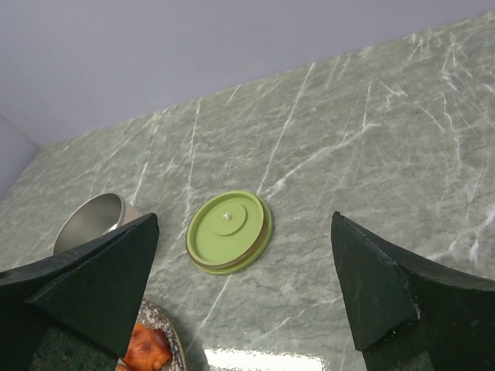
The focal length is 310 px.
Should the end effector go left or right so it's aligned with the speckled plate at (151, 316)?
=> My answer: left.
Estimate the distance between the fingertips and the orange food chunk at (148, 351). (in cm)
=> 22.8 cm in a straight line.
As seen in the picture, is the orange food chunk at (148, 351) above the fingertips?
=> No.
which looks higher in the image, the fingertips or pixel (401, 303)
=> The fingertips are higher in the image.
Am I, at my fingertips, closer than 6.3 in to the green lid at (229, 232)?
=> no
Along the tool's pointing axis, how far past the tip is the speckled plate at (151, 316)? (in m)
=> Around 0.018 m forward.
